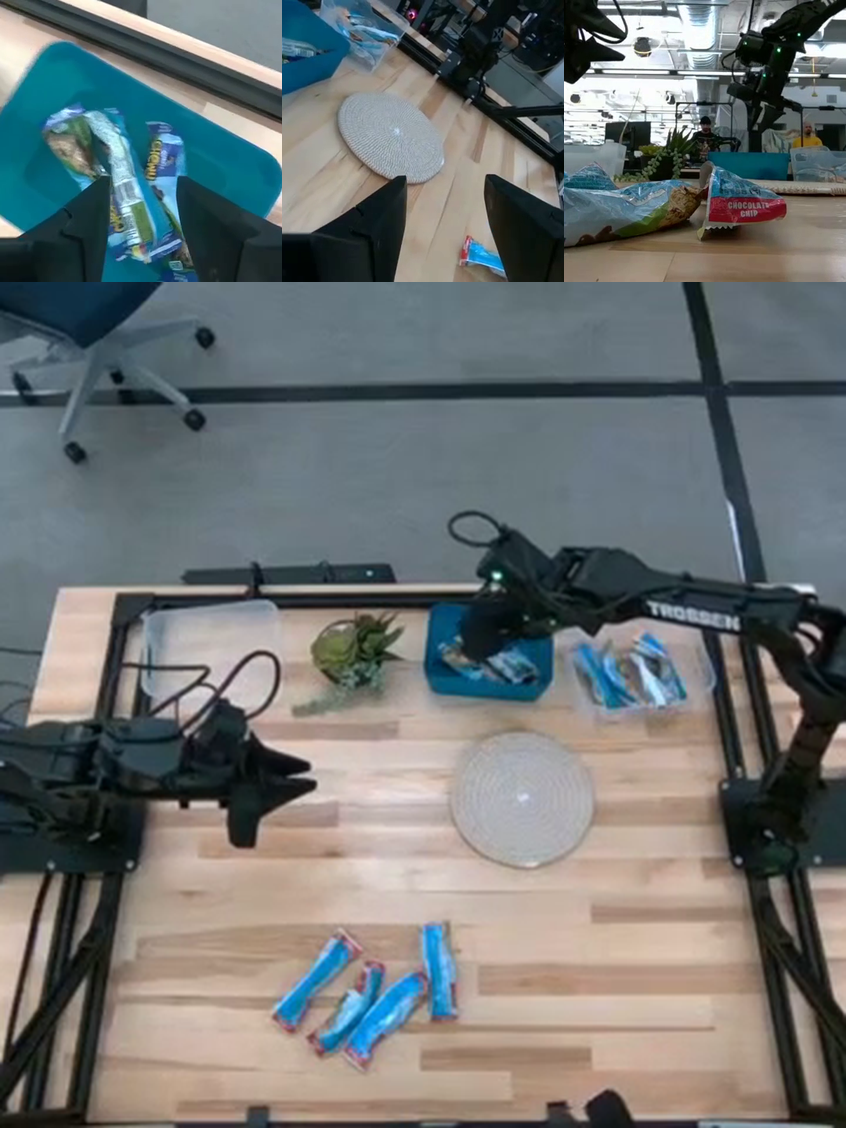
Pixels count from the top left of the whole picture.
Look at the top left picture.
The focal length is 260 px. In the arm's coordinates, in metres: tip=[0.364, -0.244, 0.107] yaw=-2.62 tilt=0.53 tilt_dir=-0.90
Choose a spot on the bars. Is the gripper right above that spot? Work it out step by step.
Bars: pixel (119, 184)
Where the gripper would land: (144, 185)
Gap right in the picture: about -0.018 m
Gap up in the picture: about 0.000 m
Picture right, in the arm's axes = (cos(yaw), sin(yaw)) = (cos(-2.62), sin(-2.62)) = (-0.867, -0.498)
Picture up, in the arm's axes = (-sin(yaw), cos(yaw)) = (0.498, -0.867)
Move = gap right * picture right + gap up * picture up = -0.018 * (-0.867, -0.498) + 0.000 * (0.498, -0.867) = (0.016, 0.009) m
Goal = tip + move = (0.364, -0.244) + (0.016, 0.009) = (0.380, -0.235) m
Length of the move = sqrt(0.016^2 + 0.009^2) = 0.018 m
Lined up (within 0.02 m)? 0.018 < 0.02, so yes
